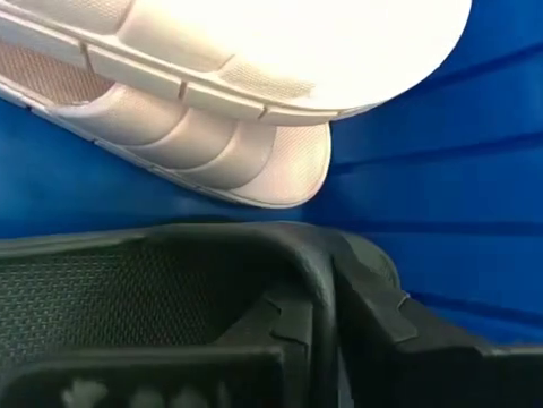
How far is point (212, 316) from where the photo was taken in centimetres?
12.6

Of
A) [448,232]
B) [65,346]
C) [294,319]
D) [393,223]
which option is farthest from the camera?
[393,223]

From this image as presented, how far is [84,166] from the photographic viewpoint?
164 mm

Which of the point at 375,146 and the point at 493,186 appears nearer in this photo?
the point at 493,186

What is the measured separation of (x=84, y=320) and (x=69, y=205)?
2.22 inches

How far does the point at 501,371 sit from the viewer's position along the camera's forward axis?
3.4 centimetres

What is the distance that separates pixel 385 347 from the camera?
63 mm

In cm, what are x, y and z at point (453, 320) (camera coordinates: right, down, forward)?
(7.3, 4.6, 14.3)

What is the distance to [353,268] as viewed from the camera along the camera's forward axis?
0.294 ft

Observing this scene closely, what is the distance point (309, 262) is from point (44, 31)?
83mm

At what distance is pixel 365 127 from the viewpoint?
0.179m

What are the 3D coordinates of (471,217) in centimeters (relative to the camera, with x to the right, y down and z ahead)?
(7.7, 0.5, 13.7)

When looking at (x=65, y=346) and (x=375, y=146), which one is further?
(x=375, y=146)

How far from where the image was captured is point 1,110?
0.488ft

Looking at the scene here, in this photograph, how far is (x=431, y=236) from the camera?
151 mm

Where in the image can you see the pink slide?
[218, 78]

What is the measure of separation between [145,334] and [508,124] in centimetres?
14.7
